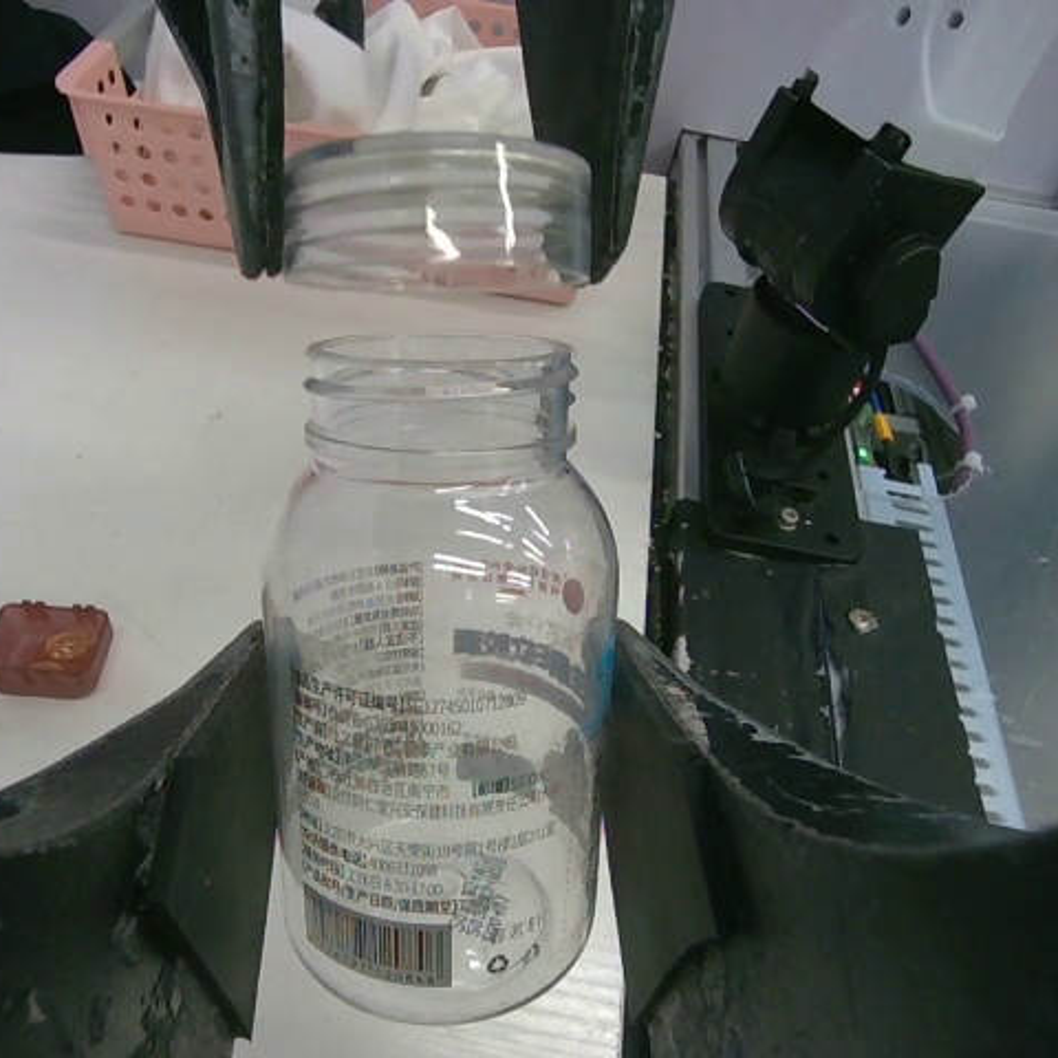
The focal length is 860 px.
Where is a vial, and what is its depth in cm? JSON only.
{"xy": [439, 594], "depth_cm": 10.3}
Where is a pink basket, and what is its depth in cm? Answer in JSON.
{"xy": [150, 153], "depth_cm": 44.5}
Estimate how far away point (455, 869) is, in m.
0.11
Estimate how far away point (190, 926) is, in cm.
8.6
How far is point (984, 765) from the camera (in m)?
0.32
